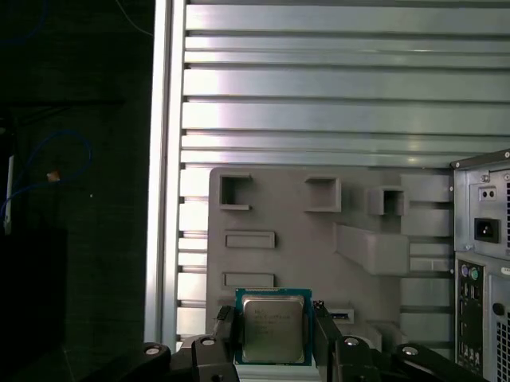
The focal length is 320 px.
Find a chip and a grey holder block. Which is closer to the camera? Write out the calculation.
Chip: pixel (276, 333), depth ~ 15.0 cm
Grey holder block: pixel (381, 254), depth ~ 21.7 cm
Depths: 15.0 < 21.7
Closer: chip
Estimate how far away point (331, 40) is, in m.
0.370
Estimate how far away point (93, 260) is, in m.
1.221
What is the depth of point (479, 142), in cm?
36.2
